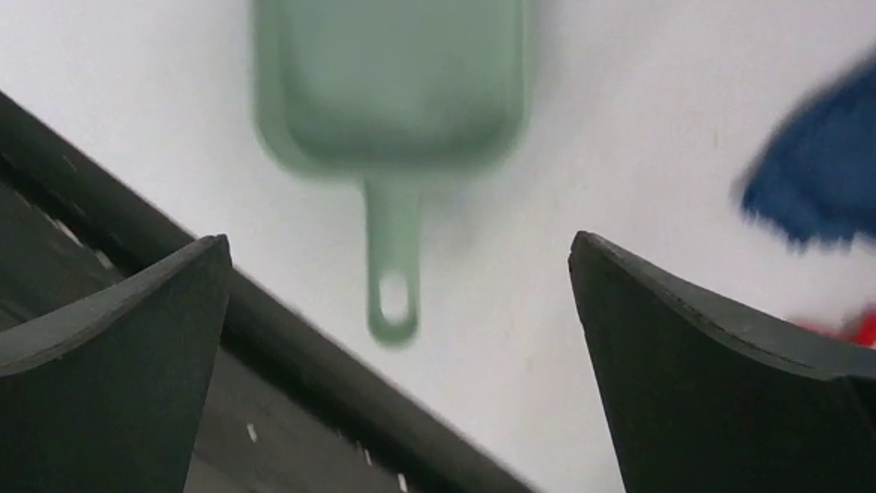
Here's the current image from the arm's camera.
Ignoring sideways offset, the pale green dustpan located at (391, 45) is ahead of the fingertips along the gripper's pointing direction by 6.5 in.
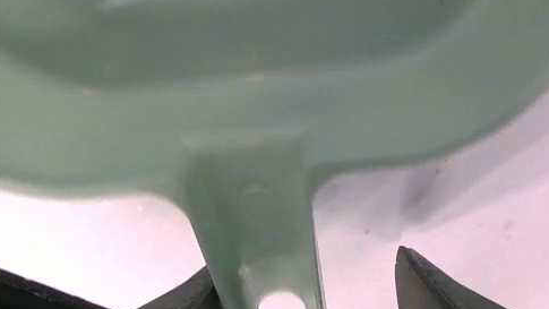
Ignoring sideways offset, the pale green plastic dustpan is ahead of the fingertips along the gripper's pointing direction by 0.6 in.
